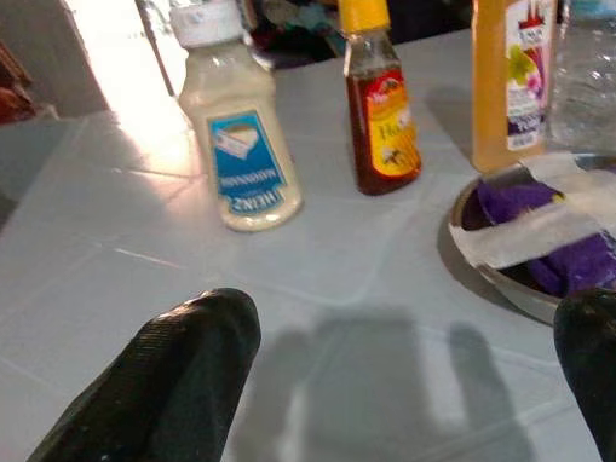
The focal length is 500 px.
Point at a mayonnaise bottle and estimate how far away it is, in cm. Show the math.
Pixel: (225, 99)
Edge pixels: (192, 122), (272, 103)
Size in the image = sqrt((272 - 192)^2 + (122 - 103)^2) = 82 px
Physical size ≈ 5.0 cm
Distance = focal length * physical size / size in the image = 500 * 5.0 / 82 = 30.5 cm
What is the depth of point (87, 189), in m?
0.480
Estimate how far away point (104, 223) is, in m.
0.409
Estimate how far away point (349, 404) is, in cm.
21.5
